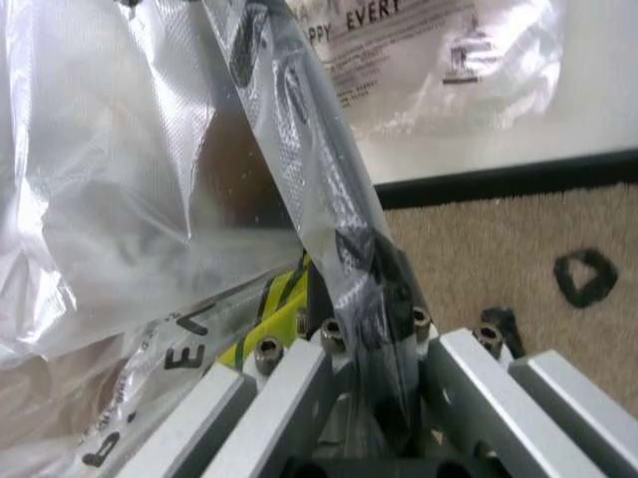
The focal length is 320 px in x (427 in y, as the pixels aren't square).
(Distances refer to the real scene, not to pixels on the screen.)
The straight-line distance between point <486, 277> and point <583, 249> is 123 millimeters.
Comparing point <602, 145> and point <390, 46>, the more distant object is point <602, 145>.
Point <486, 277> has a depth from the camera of 483 millimeters.
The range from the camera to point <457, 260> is 514 millimeters.
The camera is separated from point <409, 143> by 502 millimeters.
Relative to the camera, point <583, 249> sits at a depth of 439 millimeters.
